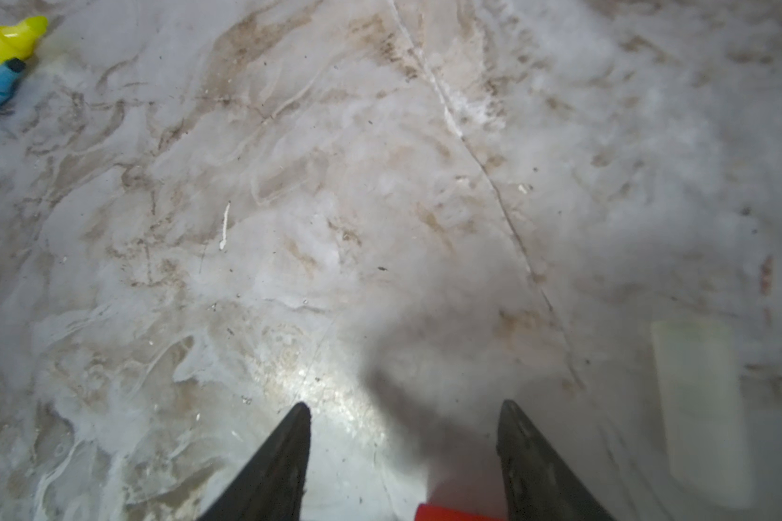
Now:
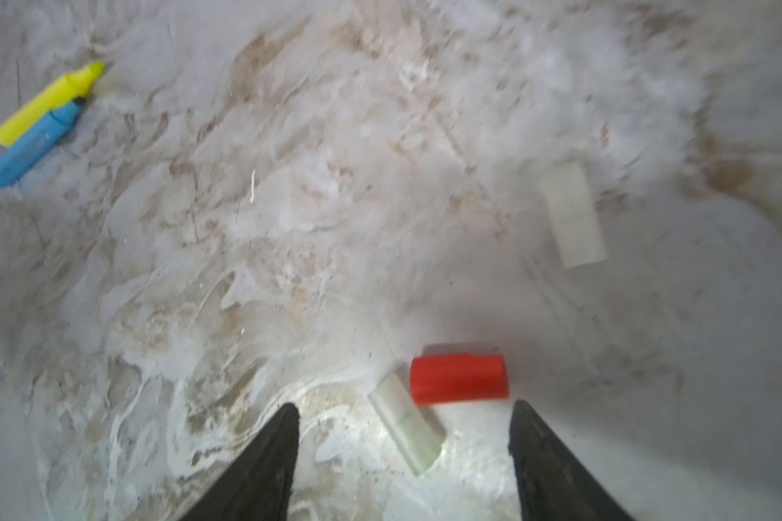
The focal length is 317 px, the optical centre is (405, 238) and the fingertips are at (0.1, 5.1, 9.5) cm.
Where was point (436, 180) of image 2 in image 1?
[482, 280]
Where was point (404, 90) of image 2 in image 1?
[449, 135]
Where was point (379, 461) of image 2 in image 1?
out of view
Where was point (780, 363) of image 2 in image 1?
out of view
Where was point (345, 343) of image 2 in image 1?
[329, 474]
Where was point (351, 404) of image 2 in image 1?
out of view
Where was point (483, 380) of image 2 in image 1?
out of view
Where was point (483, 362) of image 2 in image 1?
out of view
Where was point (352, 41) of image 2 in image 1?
[380, 46]
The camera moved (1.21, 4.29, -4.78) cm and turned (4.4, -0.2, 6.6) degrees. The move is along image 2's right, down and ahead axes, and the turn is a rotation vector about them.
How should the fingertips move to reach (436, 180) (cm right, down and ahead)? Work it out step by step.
In image 1: (482, 280)
Lens distortion: small
Corrected for the turn = (482, 280) rotated by (-4.4, 0.2, -6.6) degrees = (490, 296)
Disparity in y = 296 - 180 = 116 px
Pixels from centre = 296 - 238 = 58 px
Depth = (focal length * move down - pixels from centre * move ahead) / disparity = (317 * 4.29 - 58 * (-4.78)) / 116 = (1359.93 - (-277.24)) / 116 = 1637.17 / 116 = 14.1 cm
Right of the camera: about 1.4 cm
Down from the camera: about -2.4 cm
Offset = (right, down, depth) - fingertips = (1.4, -2.4, 14.1) - (0.1, 5.1, 9.5) = (1.3, -7.5, 4.6) cm
Between the fingers? no
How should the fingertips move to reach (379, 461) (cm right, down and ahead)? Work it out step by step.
In image 1: out of view, so can't triangulate
Depth by eye: about 14.6 cm
Right of the camera: about -1.2 cm
Down from the camera: about 9.6 cm
Offset = (right, down, depth) - fingertips = (-1.2, 9.6, 14.6) - (0.1, 5.1, 9.5) = (-1.3, 4.5, 5.1) cm
Between the fingers? no
